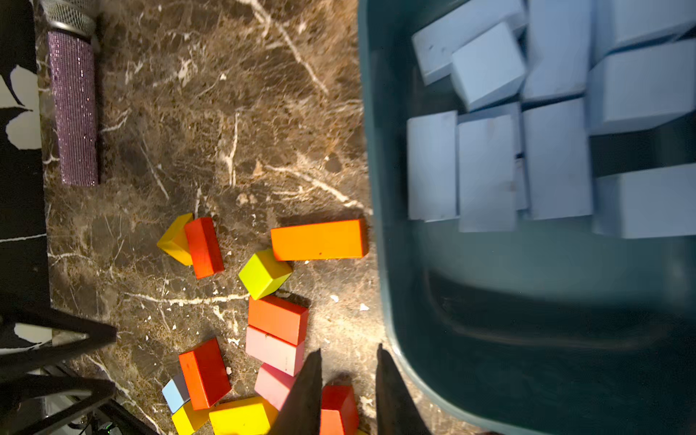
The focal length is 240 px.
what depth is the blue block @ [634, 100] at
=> 116 millimeters
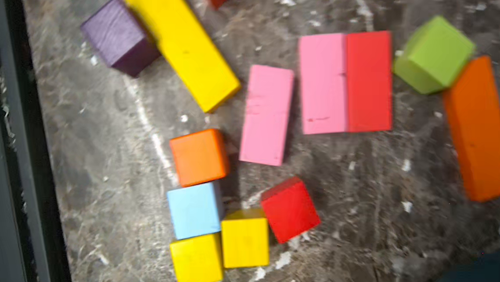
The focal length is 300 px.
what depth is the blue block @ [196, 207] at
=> 186 millimeters
